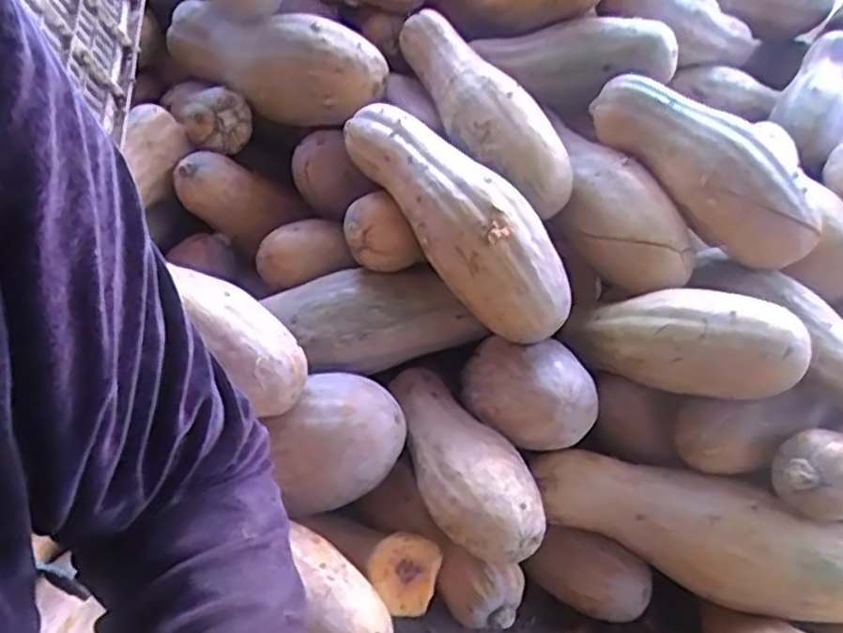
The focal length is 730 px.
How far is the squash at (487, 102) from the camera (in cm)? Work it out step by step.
Opposite edges: (399, 37), (571, 189)
Physical size ≈ 30.8 cm
Apparent size = √((571 − 399)² + (189 − 37)²) = 230 px
Distance = focal length × physical size ÷ apparent size = 730 × 30.8 ÷ 230 = 97.8 cm
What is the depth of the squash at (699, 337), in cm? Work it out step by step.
Opposite edges: (562, 327), (811, 356)
Physical size ≈ 29.7 cm
Apparent size = √((811 − 562)² + (356 − 327)²) = 251 px
Distance = focal length × physical size ÷ apparent size = 730 × 29.7 ÷ 251 = 86.4 cm
